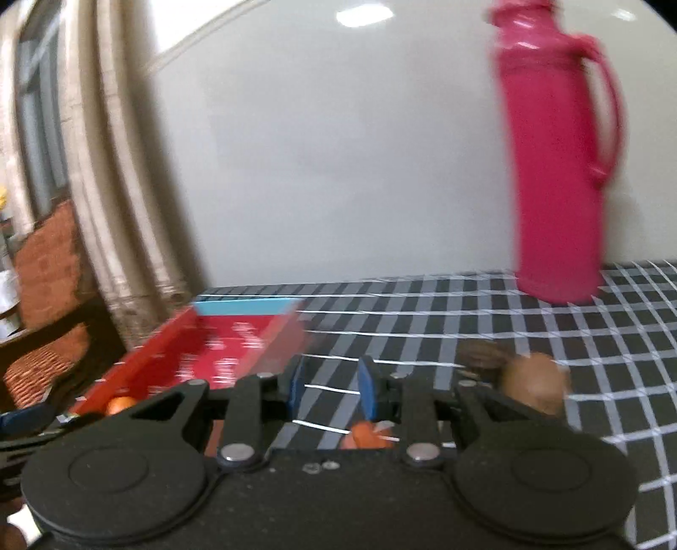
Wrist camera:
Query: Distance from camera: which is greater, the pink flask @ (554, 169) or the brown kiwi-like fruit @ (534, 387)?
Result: pink flask
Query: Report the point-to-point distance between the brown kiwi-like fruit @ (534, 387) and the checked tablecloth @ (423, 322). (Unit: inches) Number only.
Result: 7.4
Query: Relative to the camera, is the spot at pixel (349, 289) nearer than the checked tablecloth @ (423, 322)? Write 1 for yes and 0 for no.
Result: 0
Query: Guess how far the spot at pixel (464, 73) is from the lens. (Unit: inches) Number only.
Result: 13.4
